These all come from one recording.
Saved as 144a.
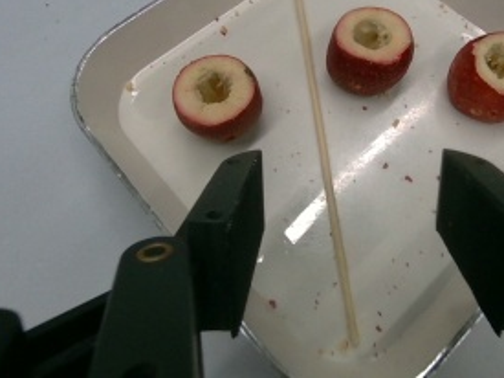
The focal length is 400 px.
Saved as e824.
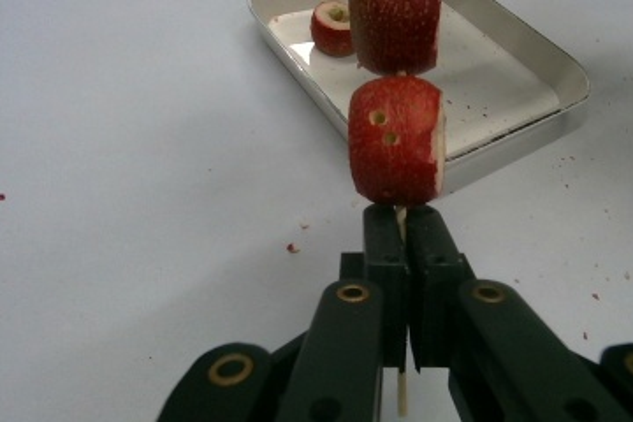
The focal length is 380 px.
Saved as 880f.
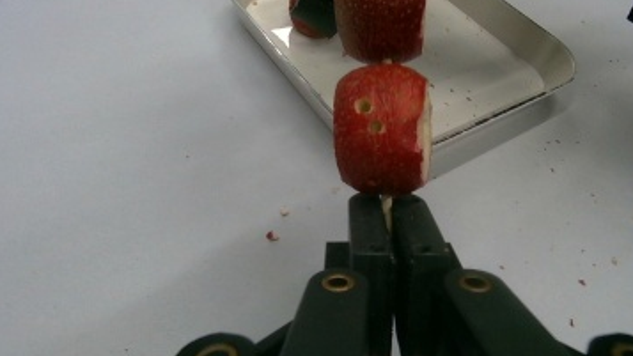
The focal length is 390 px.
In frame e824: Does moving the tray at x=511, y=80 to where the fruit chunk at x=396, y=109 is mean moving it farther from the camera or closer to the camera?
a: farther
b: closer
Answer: b
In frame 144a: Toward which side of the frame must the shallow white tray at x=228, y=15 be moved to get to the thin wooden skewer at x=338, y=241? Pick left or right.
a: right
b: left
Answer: a
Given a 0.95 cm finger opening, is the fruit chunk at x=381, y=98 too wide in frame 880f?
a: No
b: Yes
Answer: b
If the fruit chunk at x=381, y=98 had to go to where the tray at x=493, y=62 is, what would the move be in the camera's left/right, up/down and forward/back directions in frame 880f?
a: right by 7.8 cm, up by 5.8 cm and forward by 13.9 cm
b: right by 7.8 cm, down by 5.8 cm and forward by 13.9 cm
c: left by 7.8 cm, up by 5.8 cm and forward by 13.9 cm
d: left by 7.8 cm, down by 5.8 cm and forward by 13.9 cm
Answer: a
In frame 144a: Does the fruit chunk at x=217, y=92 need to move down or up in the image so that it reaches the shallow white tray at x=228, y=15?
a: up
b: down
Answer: a
